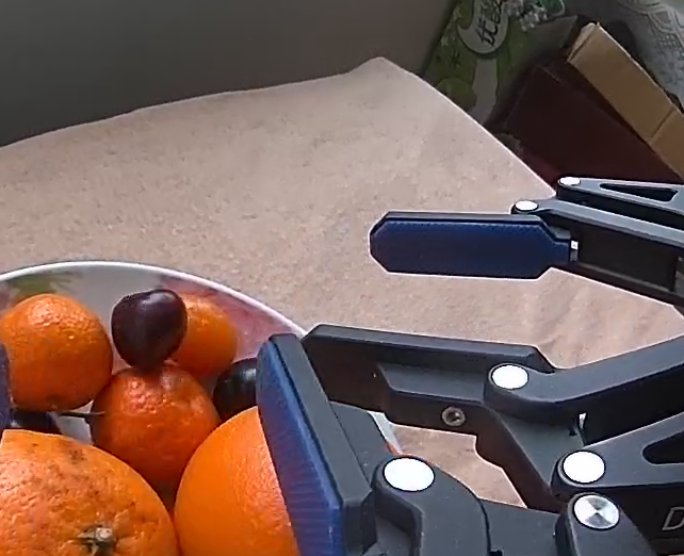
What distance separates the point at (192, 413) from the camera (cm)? I'd say 18.9 cm.
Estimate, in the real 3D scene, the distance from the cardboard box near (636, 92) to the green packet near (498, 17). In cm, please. Looks like 20.4 cm.
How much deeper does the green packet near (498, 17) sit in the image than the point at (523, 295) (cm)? 42.8 cm farther.
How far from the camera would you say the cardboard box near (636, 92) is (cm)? 75.0 cm from the camera.
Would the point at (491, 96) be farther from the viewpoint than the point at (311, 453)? yes
